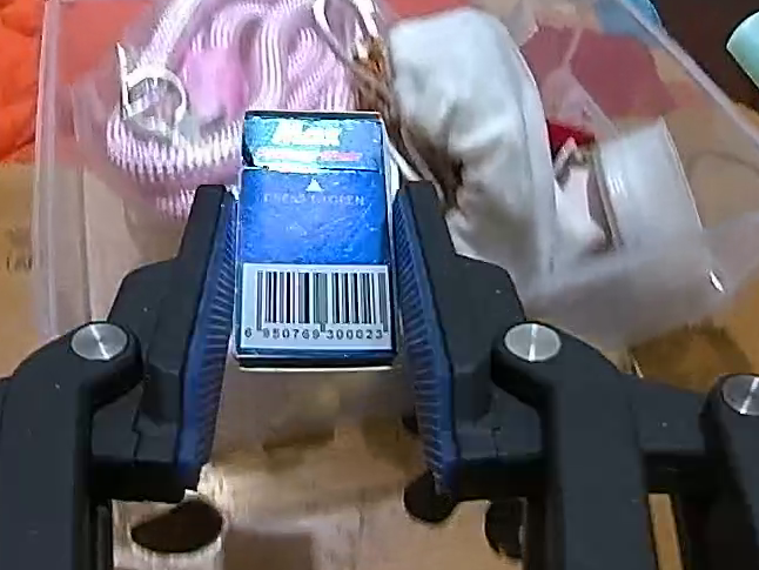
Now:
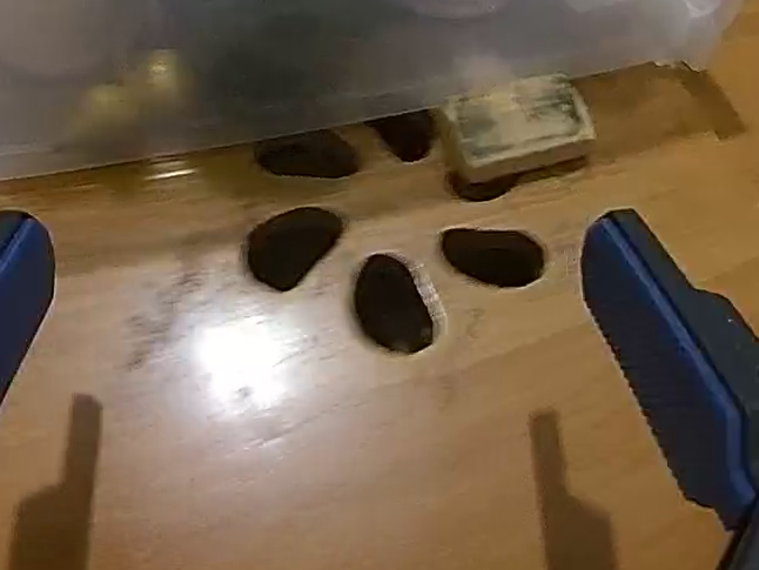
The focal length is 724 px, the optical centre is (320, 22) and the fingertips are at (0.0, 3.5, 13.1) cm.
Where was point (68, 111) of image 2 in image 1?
[281, 400]
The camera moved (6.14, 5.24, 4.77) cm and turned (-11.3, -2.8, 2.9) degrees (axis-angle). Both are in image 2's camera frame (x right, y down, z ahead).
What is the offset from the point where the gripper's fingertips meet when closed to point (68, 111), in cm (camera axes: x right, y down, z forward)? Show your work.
In image 1: (281, 400)
Lens distortion: large, but it mostly cancels out here
Corrected for the turn = (281, 400) rotated by (11.3, 2.8, -2.9) degrees = (332, 234)
Shift in x = 332 − 68 = 264 px
Pixels from centre = 332 − 320 = 12 px
Depth = (focal length × move right − pixels from centre × move ahead) ÷ shift = (724 × 6.14 − 12 × 4.77) ÷ 264 = (4445.36 − 57.24) ÷ 264 = 4388.12 ÷ 264 = 16.6 cm
Right of the camera ≈ -6.1 cm
Down from the camera ≈ 2.1 cm
Offset = (right, down, depth) − fingertips = (-6.1, 2.1, 16.6) − (0.0, 3.5, 13.1) = (-6.1, -1.4, 3.5) cm
Between the fingers? no
